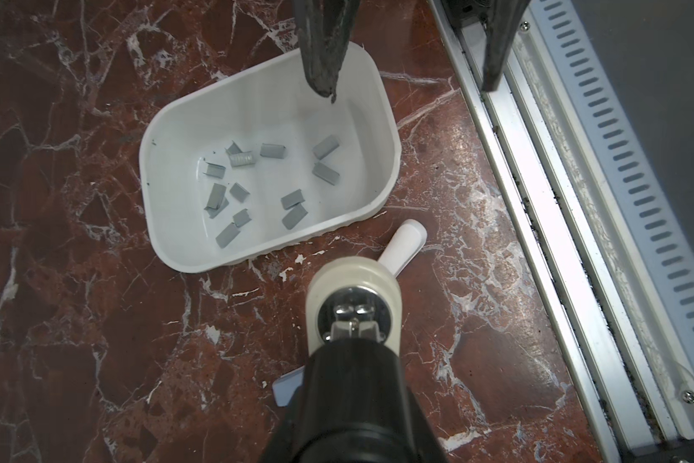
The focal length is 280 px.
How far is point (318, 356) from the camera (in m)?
0.071
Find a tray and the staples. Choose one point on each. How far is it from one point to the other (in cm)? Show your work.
Tray: at (150, 165), depth ≈ 28.5 cm
Staples: at (240, 191), depth ≈ 32.6 cm
Offset in the image plane ≈ 7.5 cm
Depth offset = 32.6 − 28.5 = 4.1 cm
Total distance = √(offset in the image plane² + depth offset²) = √(7.5² + 4.1²) = 8.5 cm
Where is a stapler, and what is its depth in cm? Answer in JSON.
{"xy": [355, 304], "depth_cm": 10.0}
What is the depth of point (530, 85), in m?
0.293
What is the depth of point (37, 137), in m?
0.391
